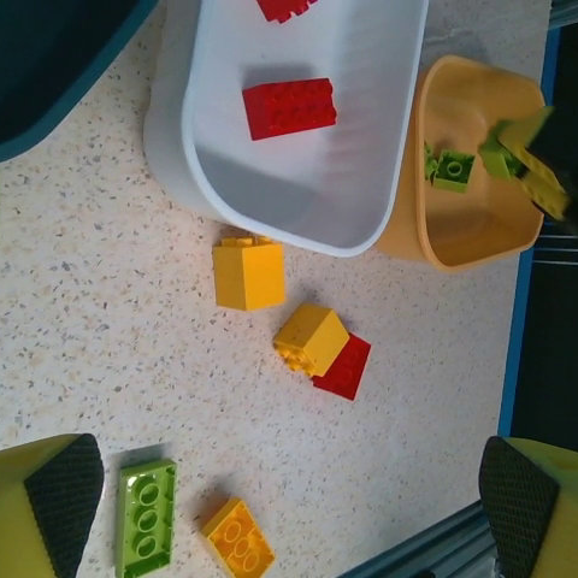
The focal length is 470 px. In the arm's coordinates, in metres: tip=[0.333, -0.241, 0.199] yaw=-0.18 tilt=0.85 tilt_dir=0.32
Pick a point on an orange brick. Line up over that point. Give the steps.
Orange brick: pixel (236, 538)
Going straight down, the gripper lands at: (21, 330)
Gap right in the image ≈ 0.114 m
Gap up in the image ≈ -0.151 m
Image right, in the arm's axes = (cos(yaw), sin(yaw)) = (cos(-0.18), sin(-0.18)) = (0.984, -0.179)
Image up, in the arm's axes = (-sin(yaw), cos(yaw)) = (0.179, 0.984)
Move = gap right × image right + gap up × image up = 0.114 × (0.984, -0.179) + (-0.151) × (0.179, 0.984) = (0.085, -0.169) m
Target = tip + move = (0.333, -0.241) + (0.085, -0.169) = (0.418, -0.410) m
Distance to move = √(0.085² + (-0.169)²) = 0.189 m
Lined up before moving (within 0.02 m)? 0.189 ≥ 0.02, so no
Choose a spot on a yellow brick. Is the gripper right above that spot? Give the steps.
Yellow brick: pixel (311, 336)
Going straight down, the gripper lands at: (21, 330)
Gap right in the image ≈ 0.171 m
Gap up in the image ≈ -0.023 m
Image right, in the arm's axes = (cos(yaw), sin(yaw)) = (cos(-0.18), sin(-0.18)) = (0.984, -0.179)
Image up, in the arm's axes = (-sin(yaw), cos(yaw)) = (0.179, 0.984)
Move = gap right × image right + gap up × image up = 0.171 × (0.984, -0.179) + (-0.023) × (0.179, 0.984) = (0.164, -0.053) m
Target = tip + move = (0.333, -0.241) + (0.164, -0.053) = (0.497, -0.294) m
Distance to move = √(0.164² + (-0.053)²) = 0.172 m
Lined up (within 0.02 m)? 0.172 ≥ 0.02, so no
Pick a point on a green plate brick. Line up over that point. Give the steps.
Green plate brick: pixel (146, 515)
Going straight down, the gripper lands at: (21, 330)
Gap right in the image ≈ 0.059 m
Gap up in the image ≈ -0.118 m
Image right, in the arm's axes = (cos(yaw), sin(yaw)) = (cos(-0.18), sin(-0.18)) = (0.984, -0.179)
Image up, in the arm's axes = (-sin(yaw), cos(yaw)) = (0.179, 0.984)
Move = gap right × image right + gap up × image up = 0.059 × (0.984, -0.179) + (-0.118) × (0.179, 0.984) = (0.037, -0.127) m
Target = tip + move = (0.333, -0.241) + (0.037, -0.127) = (0.370, -0.368) m
Distance to move = √(0.037² + (-0.127)²) = 0.132 m
Lined up before moving (within 0.02 m)? 0.132 ≥ 0.02, so no
